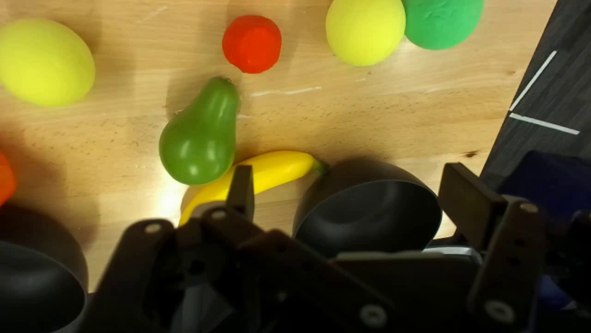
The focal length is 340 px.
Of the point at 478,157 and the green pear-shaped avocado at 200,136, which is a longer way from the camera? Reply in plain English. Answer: It's the point at 478,157.
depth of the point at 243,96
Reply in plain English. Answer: 31.0 centimeters from the camera.
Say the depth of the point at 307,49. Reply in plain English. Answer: The depth is 29.4 centimeters.
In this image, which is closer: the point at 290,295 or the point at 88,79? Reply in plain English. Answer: It looks like the point at 290,295 is nearer.
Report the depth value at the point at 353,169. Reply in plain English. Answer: Somewhere near 36.1 centimeters.
